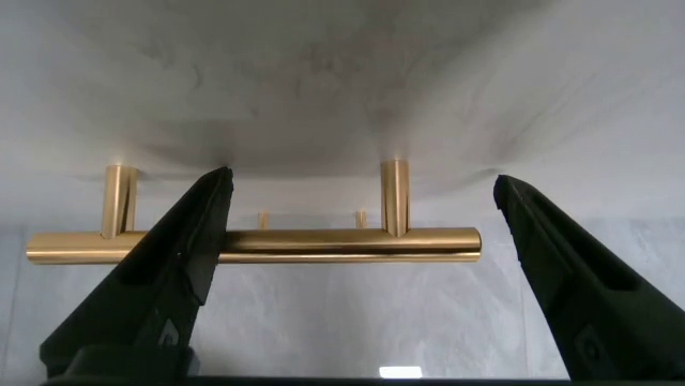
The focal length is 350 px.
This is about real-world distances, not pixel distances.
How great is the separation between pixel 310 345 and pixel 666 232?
22.49 inches

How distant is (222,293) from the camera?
0.513 meters

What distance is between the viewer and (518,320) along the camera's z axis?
1.669ft

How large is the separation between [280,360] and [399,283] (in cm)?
20.4

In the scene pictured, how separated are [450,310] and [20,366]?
2.045ft

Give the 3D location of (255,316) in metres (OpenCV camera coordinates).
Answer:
(-0.122, 0.180, 0.509)

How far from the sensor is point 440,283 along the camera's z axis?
0.516 metres

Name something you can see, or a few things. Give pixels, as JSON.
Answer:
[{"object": "bar", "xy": [320, 246]}]

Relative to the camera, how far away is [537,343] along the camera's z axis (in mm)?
504

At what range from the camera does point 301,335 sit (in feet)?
1.661

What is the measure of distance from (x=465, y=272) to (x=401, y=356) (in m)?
0.152

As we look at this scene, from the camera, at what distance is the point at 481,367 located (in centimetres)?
49.9

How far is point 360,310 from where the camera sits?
1.675 ft

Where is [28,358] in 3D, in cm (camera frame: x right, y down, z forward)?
(-44.7, 23.8, 50.3)

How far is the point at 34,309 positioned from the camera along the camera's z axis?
514 mm
